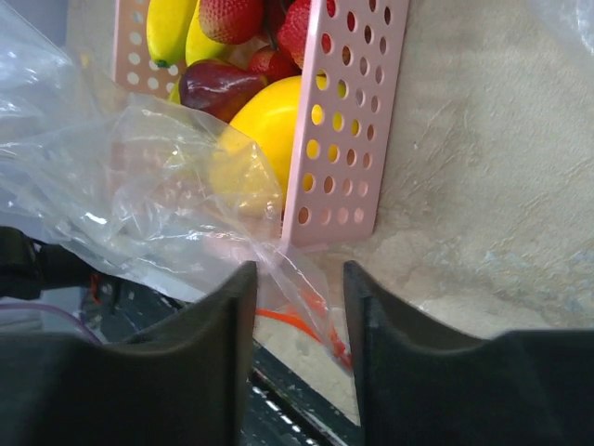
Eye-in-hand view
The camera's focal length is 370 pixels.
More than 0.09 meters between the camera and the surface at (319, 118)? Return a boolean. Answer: true
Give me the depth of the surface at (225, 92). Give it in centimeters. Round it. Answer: It's 23 centimeters away.
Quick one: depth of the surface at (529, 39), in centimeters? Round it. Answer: 16 centimeters, roughly.
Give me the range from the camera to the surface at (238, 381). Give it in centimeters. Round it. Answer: The depth is 10 centimeters.
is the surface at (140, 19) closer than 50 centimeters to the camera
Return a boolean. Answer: true
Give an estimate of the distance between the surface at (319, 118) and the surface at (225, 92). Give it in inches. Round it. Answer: It's about 4 inches.
